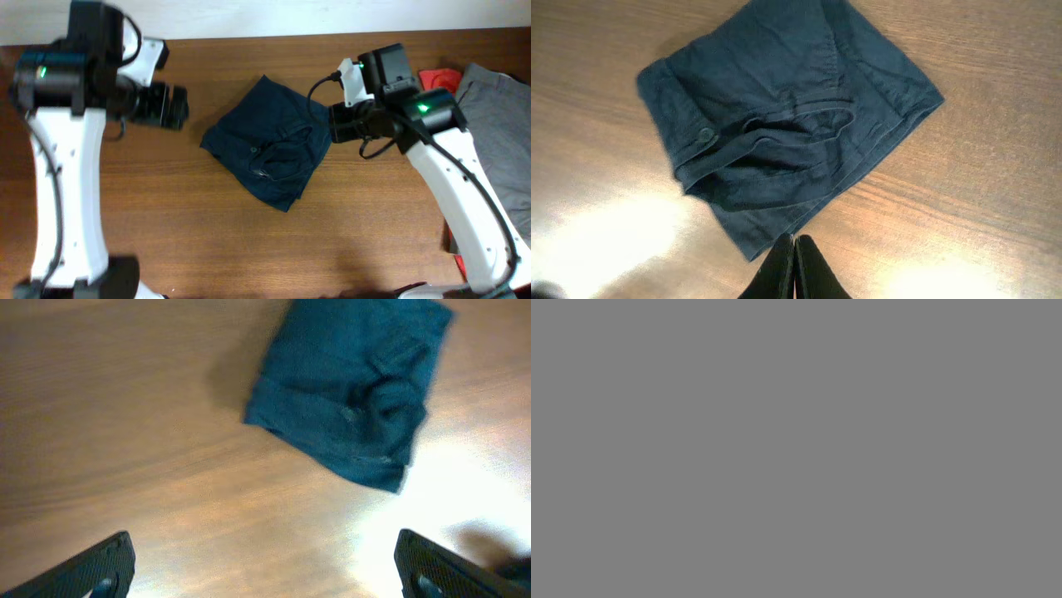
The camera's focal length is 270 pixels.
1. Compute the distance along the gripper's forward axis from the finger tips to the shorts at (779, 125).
About 25.5 centimetres
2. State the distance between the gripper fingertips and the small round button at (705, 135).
About 26.7 centimetres
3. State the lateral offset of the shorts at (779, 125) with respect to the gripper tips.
2.0 centimetres to the left
